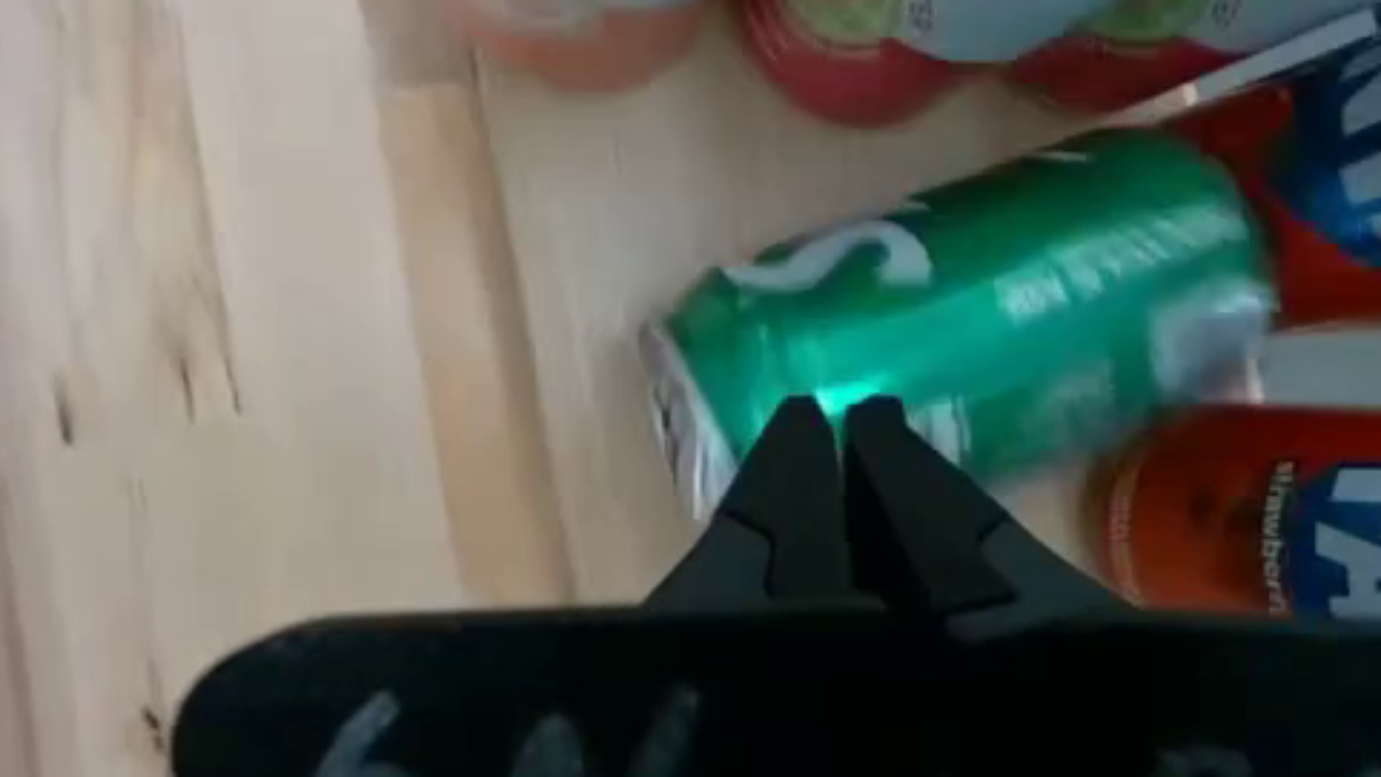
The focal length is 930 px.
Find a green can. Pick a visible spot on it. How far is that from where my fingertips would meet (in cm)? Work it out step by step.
Where the fingertips would meet: pixel (841, 442), depth: about 10.9 cm
Green can: pixel (1044, 302), depth: about 17.1 cm
Ahead = object depth - fingertip depth = 17.1 - 10.9 = 6.2 cm
Right of the fingertips: about 4.3 cm
Down from the fingertips: about -1.5 cm
Straight-line distance = sqrt(ahead^2 + right^2 + down^2) = sqrt(6.2^2 + 4.3^2 + (-1.5)^2) = 7.7 cm
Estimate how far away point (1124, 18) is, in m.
0.207
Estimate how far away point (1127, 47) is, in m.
0.214
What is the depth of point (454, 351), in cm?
24.2
